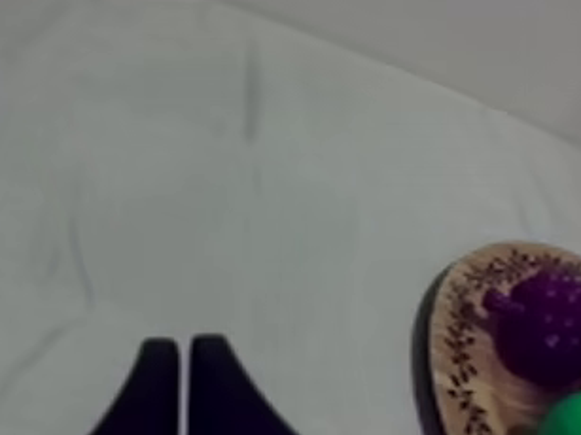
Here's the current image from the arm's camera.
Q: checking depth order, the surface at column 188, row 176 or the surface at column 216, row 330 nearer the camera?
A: the surface at column 216, row 330
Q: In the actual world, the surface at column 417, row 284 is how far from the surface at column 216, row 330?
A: roughly 14.9 centimeters
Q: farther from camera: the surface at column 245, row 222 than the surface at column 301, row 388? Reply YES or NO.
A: YES
